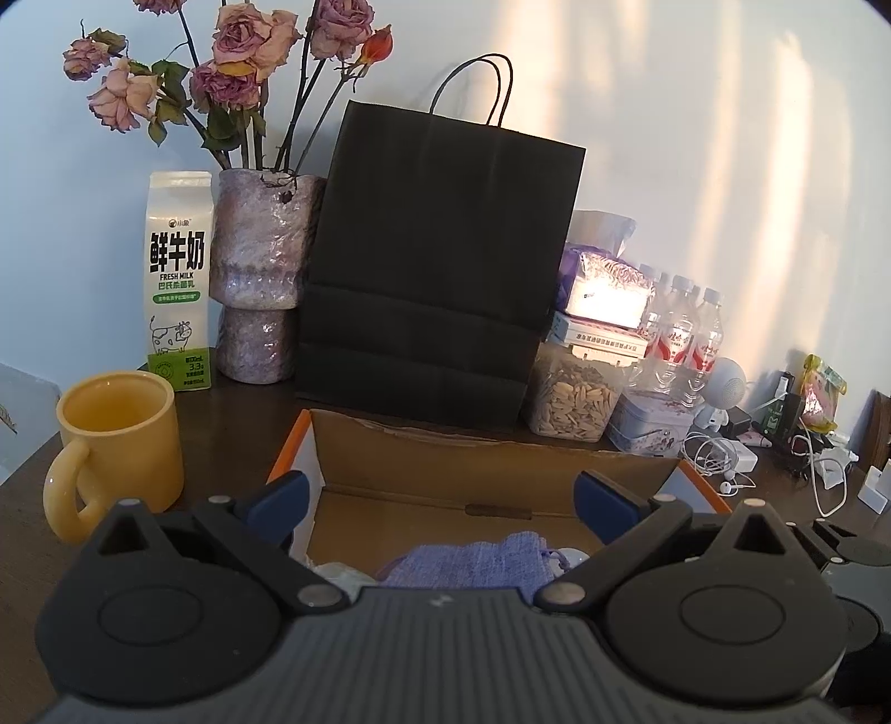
Which direction would be a mistaken instruction for sliding from the lilac drawstring pouch seen at (x=473, y=563) over to the yellow mug seen at (x=120, y=440) in this image, right or left?
right
Drag the yellow mug seen at (x=120, y=440) horizontally toward the nearest side edge of the frame. Which of its sides is at the back, right or left?
right
